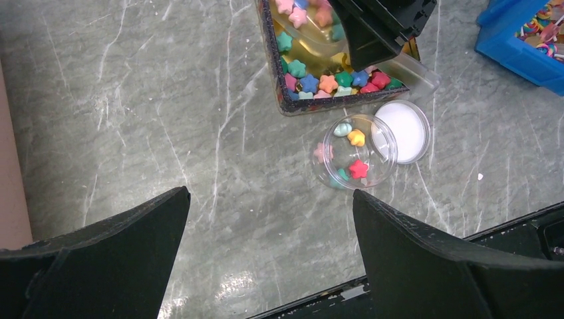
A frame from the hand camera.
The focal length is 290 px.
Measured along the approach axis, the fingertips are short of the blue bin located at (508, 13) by 30.8 centimetres.
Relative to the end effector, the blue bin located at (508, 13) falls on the right.
